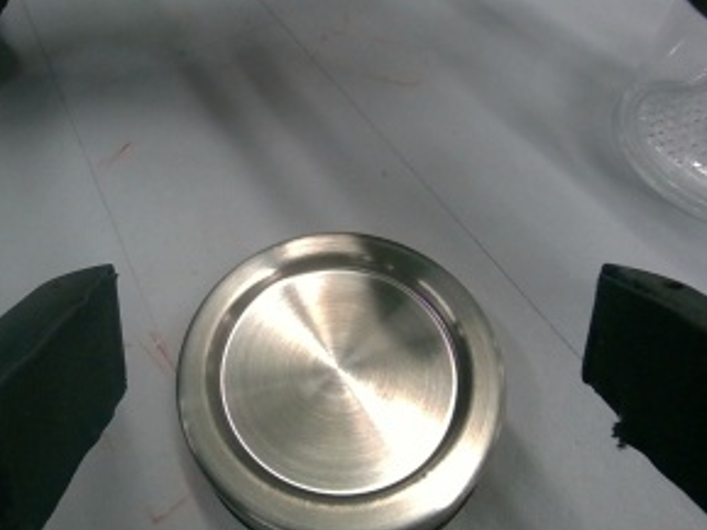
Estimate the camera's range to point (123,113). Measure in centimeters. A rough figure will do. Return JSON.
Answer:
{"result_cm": 19}
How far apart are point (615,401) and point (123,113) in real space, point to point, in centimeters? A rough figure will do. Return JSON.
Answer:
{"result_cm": 18}
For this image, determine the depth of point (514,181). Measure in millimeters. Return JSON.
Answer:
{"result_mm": 172}
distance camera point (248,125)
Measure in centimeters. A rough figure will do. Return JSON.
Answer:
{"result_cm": 18}
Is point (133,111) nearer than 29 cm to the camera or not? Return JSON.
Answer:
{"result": true}
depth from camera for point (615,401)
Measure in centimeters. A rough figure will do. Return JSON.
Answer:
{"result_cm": 9}
